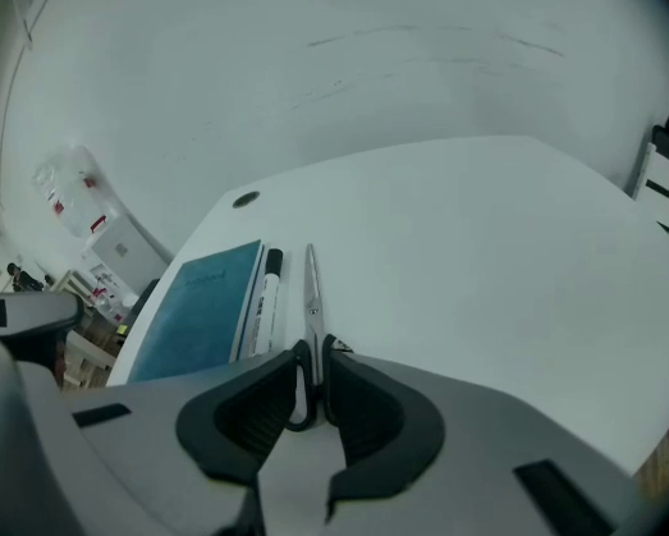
(1) How far does the camera sit from the worktop at x=477, y=234? Use cm.
Solution: 18.4 centimetres
(2) I'd like the distance from the camera to the scissors at x=311, y=291. Use cm.
Solution: 17.8 centimetres
(3) distance camera the point at x=165, y=100
Use cm.
Solution: 37.3 centimetres
(4) Is the camera more than 16 centimetres away from the point at x=280, y=223? Return a boolean.
Solution: true
(5) Work out how much farther the point at x=265, y=259 lies from the camera than the point at x=262, y=302 does. Use cm.
Solution: 6.2 centimetres
(6) What distance separates the point at x=299, y=320 from the camera? Use cm.
Solution: 16.4 centimetres
(7) Please estimate how far the scissors at x=311, y=291 lies from the worktop at x=477, y=234. Use cm.
Solution: 18.3 centimetres
(8) Tell me the distance from the viewpoint to the point at x=143, y=348. Use cm.
Solution: 15.4 centimetres
